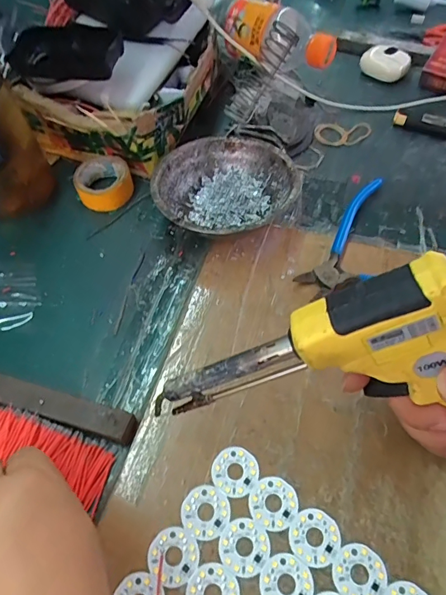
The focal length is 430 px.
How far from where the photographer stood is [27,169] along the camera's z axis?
405 millimetres

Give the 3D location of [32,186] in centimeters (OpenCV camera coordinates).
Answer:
(-18.4, -10.7, 41.6)

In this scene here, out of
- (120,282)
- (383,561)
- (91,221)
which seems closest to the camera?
(383,561)

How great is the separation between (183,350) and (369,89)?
15.52 inches

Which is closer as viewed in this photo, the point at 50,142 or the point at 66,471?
the point at 66,471

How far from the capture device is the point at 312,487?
0.921 ft

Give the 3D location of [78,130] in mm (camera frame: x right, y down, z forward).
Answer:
(-140, -162, 417)

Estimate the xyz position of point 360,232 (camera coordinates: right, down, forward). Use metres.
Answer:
(0.127, -0.060, 0.396)

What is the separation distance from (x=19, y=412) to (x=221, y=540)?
0.162 m

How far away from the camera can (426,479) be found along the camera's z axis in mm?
281

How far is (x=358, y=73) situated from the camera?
51.7cm

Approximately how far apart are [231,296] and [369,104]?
0.986 feet

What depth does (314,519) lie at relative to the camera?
0.885 ft

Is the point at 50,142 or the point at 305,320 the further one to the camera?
the point at 50,142

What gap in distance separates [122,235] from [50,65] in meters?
0.188

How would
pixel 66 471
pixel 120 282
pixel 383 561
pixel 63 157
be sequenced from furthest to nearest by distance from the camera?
pixel 63 157 > pixel 120 282 > pixel 66 471 > pixel 383 561

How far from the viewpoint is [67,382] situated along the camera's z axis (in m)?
0.332

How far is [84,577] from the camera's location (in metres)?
0.183

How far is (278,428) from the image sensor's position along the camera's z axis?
302 millimetres

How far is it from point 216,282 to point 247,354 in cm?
14.0

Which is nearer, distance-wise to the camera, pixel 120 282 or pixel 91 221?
pixel 120 282

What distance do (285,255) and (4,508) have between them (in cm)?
28.0

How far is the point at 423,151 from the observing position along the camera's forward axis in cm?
44.7
